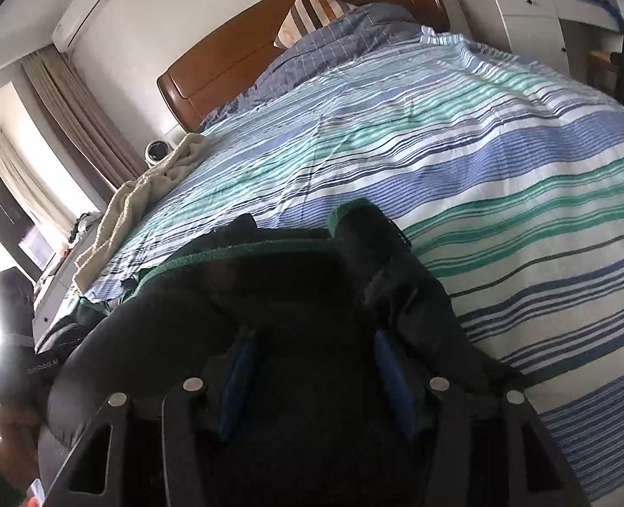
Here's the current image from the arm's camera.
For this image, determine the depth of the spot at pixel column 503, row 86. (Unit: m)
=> 0.23m
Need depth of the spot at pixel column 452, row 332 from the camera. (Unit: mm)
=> 94mm
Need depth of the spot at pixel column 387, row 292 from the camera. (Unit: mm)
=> 113mm
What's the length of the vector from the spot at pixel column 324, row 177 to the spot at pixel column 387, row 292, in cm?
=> 19cm
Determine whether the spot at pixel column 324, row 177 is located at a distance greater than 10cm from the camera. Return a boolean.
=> True
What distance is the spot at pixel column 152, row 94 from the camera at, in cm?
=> 156cm
